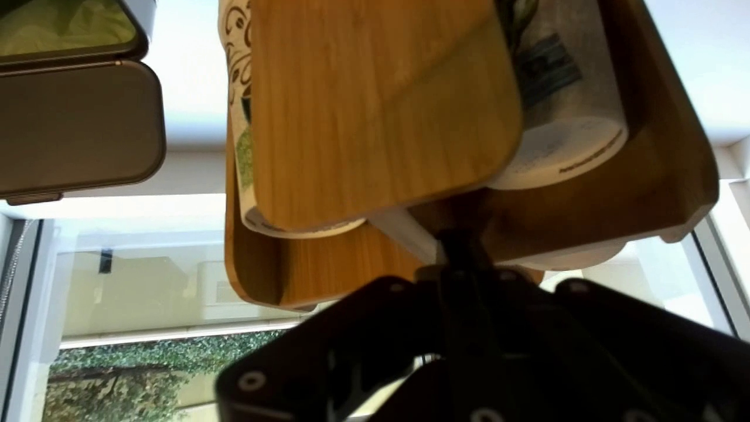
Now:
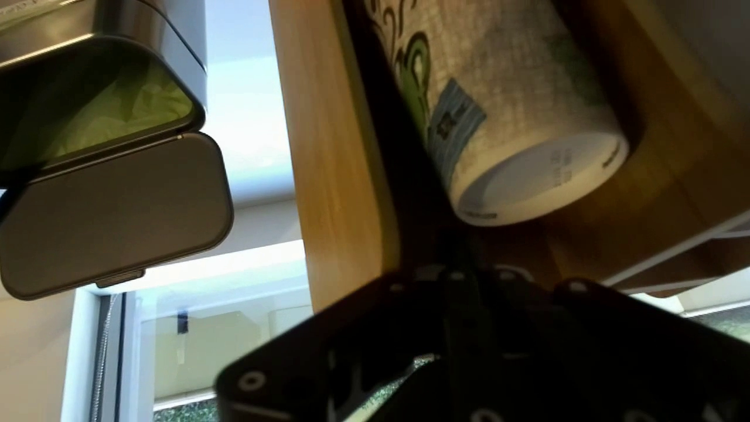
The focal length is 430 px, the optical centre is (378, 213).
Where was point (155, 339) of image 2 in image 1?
[71, 274]
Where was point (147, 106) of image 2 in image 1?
[86, 24]
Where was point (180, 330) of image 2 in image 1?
[102, 269]
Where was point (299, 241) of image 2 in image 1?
hidden
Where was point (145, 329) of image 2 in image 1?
[61, 261]
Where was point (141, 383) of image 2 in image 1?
[50, 316]
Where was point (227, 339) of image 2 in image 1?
[150, 284]
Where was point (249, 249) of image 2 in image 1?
[184, 194]
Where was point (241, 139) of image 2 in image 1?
[189, 80]
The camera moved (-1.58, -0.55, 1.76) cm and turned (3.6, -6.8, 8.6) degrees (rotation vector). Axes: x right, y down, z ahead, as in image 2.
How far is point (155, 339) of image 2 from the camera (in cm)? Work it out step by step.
Match in image 1: (71, 274)
Lens distortion: small
Without the rotation = (71, 274) rotated by (-3.6, 6.8, -8.6) degrees = (152, 336)
Shift in x = 152 − 155 = -3 px, too small to triangulate
Depth by eye ≈ 116.7 cm
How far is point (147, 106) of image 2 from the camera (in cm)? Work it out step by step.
Match in image 1: (86, 24)
Lens distortion: small
Without the rotation = (86, 24) rotated by (-3.6, 6.8, -8.6) degrees = (140, 105)
Shift in x = 140 − 147 = -7 px, too small to triangulate
Depth by eye ≈ 40.9 cm
